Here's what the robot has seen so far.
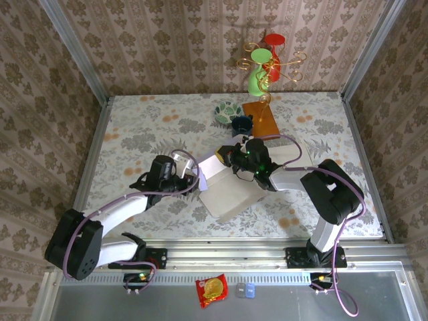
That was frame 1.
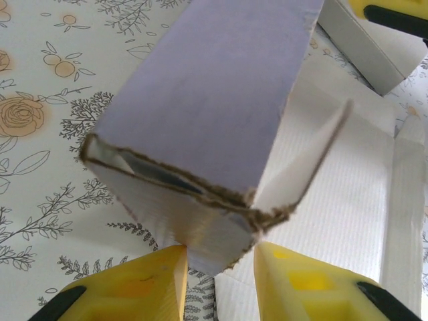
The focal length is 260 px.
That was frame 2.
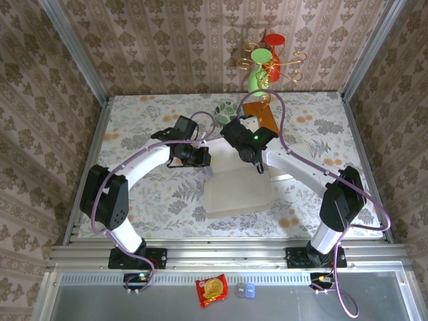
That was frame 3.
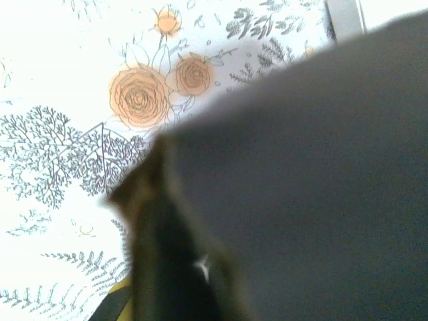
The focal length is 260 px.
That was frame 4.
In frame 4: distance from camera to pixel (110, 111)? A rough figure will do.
The depth is 164 millimeters.
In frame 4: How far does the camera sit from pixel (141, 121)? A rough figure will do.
174 millimeters, roughly.
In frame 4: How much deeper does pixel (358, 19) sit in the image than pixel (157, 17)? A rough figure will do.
About 77 millimeters further away.
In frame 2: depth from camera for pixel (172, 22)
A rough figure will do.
The camera is 217 millimeters from pixel (172, 22).
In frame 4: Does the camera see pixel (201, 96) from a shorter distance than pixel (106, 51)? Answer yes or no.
no
